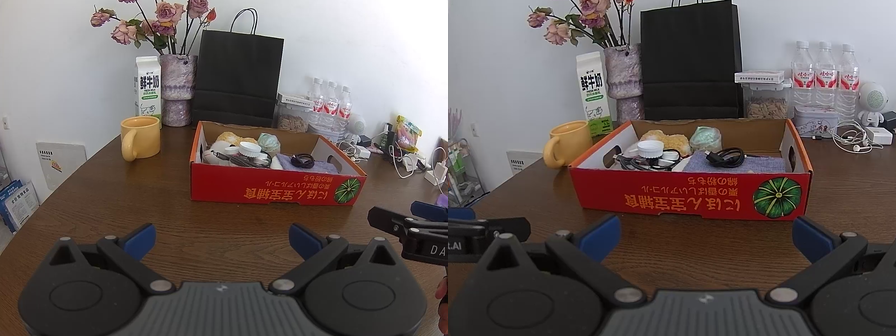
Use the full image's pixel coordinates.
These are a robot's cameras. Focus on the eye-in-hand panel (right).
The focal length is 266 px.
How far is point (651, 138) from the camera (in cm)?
48.1
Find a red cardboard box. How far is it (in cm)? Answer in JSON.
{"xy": [692, 201], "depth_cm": 32.9}
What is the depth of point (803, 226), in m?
0.115
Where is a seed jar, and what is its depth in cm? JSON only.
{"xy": [765, 103], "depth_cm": 61.3}
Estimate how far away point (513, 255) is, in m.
0.063
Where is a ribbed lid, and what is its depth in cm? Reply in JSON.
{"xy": [650, 150], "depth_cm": 38.7}
